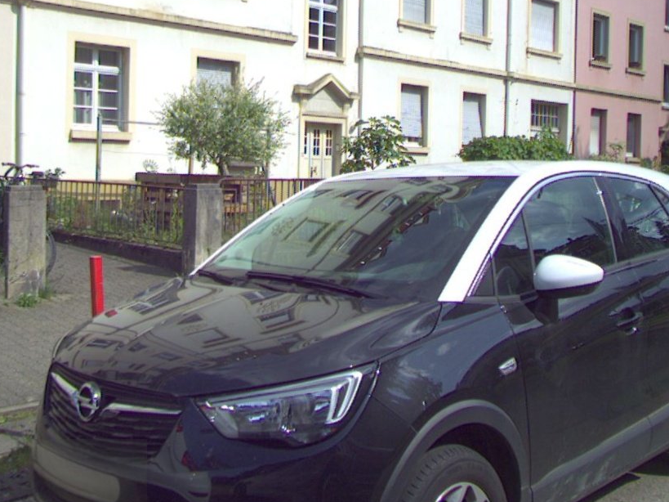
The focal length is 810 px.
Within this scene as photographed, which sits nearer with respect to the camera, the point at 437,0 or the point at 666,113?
the point at 437,0

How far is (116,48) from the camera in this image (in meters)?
14.9

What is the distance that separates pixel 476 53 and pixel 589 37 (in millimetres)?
6961

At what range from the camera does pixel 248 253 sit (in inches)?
157

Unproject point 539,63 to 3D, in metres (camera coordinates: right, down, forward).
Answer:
(6.37, -5.73, 26.35)

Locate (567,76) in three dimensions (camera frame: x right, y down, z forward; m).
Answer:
(7.54, -5.57, 27.68)

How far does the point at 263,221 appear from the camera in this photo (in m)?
4.06

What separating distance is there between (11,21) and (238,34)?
17.2 ft

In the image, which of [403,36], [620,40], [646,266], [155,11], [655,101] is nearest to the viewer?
[646,266]

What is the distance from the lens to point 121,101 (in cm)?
1520

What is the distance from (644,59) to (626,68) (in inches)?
56.2

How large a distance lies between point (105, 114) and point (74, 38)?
1.73 m

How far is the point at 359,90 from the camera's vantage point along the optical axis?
20.2 metres

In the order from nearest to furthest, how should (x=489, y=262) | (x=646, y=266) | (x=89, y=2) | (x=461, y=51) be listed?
(x=646, y=266) < (x=489, y=262) < (x=89, y=2) < (x=461, y=51)

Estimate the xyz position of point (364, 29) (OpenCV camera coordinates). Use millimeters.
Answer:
(731, -5288, 20063)

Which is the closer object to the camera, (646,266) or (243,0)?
(646,266)

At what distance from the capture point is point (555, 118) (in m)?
29.4

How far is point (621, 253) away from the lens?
4.70 m

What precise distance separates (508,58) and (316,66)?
8349 millimetres

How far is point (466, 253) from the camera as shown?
4629 millimetres

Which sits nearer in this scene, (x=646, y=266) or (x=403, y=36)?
(x=646, y=266)

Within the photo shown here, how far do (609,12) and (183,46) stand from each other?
1909 centimetres

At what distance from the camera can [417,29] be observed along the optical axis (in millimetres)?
21583
